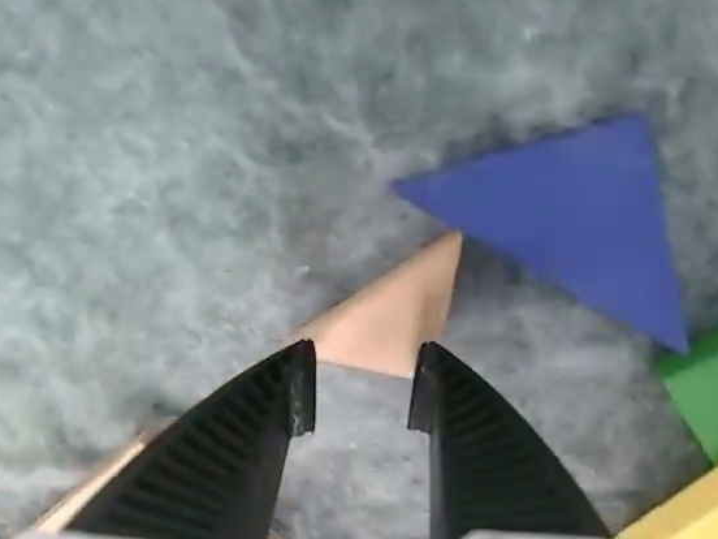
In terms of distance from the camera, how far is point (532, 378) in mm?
135

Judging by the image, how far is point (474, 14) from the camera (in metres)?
0.11

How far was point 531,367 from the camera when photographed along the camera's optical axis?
0.13 meters

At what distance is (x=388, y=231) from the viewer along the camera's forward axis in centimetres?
12.8

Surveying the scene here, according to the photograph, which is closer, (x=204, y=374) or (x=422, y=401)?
(x=422, y=401)

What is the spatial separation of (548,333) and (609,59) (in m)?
0.06

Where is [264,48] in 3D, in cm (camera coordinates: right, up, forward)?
(-1.9, 4.4, 11.8)

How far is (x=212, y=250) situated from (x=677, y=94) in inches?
3.91

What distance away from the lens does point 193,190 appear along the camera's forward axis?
0.13 m

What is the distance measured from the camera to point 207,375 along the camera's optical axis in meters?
0.15

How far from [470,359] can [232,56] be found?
0.274 ft

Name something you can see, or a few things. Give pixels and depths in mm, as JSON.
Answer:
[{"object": "blue triangle", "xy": [569, 216], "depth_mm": 115}]

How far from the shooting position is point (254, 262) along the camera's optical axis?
0.440ft

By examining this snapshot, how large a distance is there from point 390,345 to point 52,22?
0.10m

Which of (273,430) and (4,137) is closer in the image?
(273,430)

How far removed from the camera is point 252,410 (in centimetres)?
10.4

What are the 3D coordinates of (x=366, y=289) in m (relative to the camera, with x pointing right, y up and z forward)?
(0.002, -0.004, 0.131)
